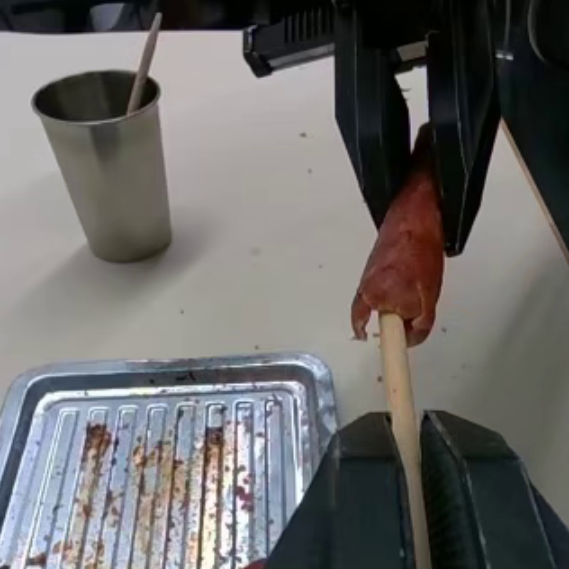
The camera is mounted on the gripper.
gripper aperture needed for the cup @ (112, 164)?
It measures about 5.1cm.
How far back from the lens is the pale wooden skewer @ (400, 379)?
About 11.0cm.
What is the longest measurement of the cup @ (112, 164)?
I'd say 9.9cm.
